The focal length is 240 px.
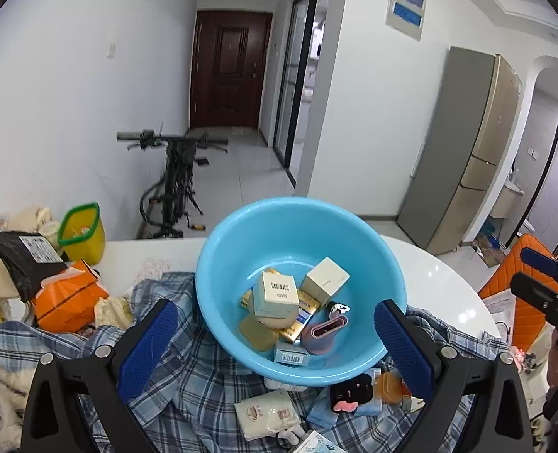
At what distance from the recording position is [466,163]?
126.3cm

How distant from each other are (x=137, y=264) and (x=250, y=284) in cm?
25.6

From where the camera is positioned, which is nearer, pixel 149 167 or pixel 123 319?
pixel 123 319

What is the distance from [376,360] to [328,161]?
5.133 feet

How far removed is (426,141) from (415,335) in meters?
2.099

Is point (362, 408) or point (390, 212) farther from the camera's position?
point (390, 212)

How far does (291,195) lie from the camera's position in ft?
7.473

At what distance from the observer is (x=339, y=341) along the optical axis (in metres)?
0.357

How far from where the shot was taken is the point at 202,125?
12.418 feet

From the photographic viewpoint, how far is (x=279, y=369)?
224 mm

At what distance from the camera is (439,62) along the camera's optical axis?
119.4 centimetres

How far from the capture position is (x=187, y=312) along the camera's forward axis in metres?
0.280

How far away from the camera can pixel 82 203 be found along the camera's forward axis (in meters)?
0.739

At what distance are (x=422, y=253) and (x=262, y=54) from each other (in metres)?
3.961

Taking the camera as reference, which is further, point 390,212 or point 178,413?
point 390,212

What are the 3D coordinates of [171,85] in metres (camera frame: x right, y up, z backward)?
(-1.183, 1.568, -2.091)

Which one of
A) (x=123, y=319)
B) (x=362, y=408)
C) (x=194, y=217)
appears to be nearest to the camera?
(x=362, y=408)

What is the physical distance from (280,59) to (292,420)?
135.88 inches

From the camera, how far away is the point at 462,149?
4.186 ft

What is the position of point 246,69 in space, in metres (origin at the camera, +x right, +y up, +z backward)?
(-0.536, 2.623, -3.292)

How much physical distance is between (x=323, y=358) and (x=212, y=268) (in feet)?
0.734

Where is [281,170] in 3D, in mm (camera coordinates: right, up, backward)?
(28, 654, -2729)

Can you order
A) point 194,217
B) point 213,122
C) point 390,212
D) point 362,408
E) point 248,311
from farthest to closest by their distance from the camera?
point 213,122 → point 390,212 → point 194,217 → point 248,311 → point 362,408
